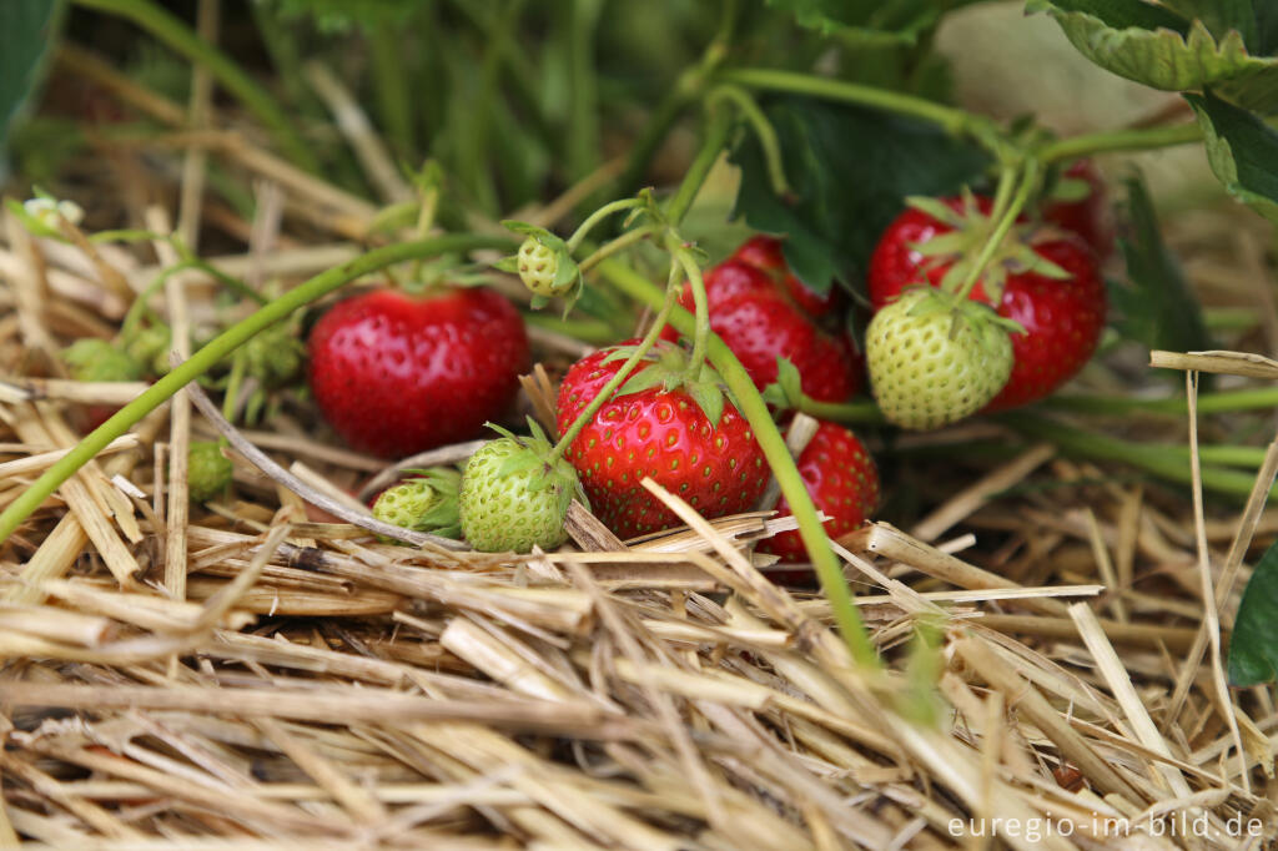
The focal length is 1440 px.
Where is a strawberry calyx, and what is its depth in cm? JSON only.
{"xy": [974, 243], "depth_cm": 23.5}
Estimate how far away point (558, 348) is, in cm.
26.2
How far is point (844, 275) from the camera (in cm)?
24.5
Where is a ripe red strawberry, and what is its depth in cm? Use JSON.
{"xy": [1020, 301], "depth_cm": 23.4}
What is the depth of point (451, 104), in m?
0.326
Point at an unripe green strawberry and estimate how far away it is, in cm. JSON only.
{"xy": [936, 358], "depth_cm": 21.3}
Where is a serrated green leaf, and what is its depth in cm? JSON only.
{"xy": [845, 181], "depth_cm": 26.2}
